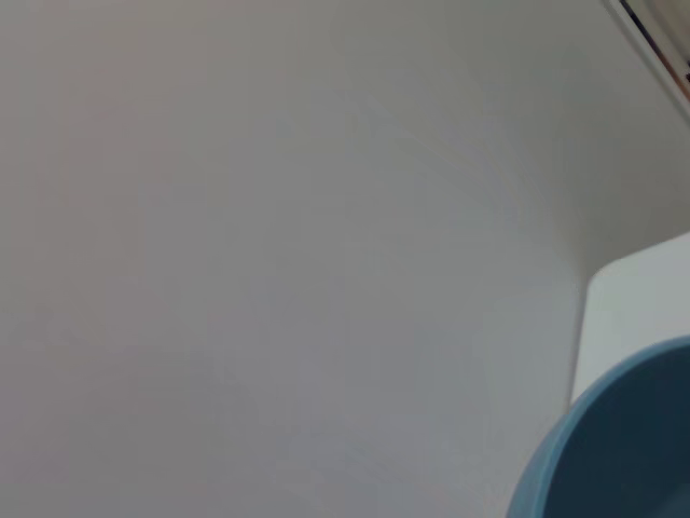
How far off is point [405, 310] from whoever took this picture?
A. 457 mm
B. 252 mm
A
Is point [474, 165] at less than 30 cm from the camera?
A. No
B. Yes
A
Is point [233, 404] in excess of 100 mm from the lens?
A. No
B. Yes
B
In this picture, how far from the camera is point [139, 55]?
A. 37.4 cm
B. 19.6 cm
A
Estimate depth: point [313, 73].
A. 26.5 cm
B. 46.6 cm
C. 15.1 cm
B
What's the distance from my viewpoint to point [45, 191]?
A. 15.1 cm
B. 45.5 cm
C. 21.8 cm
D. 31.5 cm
D
